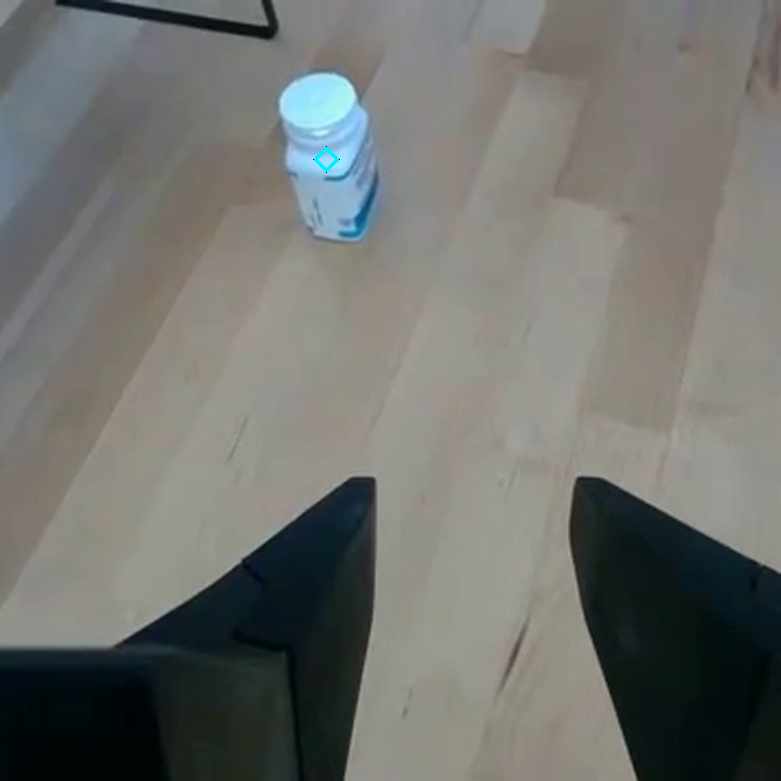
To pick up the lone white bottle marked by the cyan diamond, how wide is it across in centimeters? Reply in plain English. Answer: It's about 4.8 cm across.
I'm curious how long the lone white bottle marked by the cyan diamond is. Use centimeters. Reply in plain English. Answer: It's 9.0 cm long.
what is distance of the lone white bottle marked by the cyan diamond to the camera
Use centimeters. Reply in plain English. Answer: Roughly 36.1 cm.
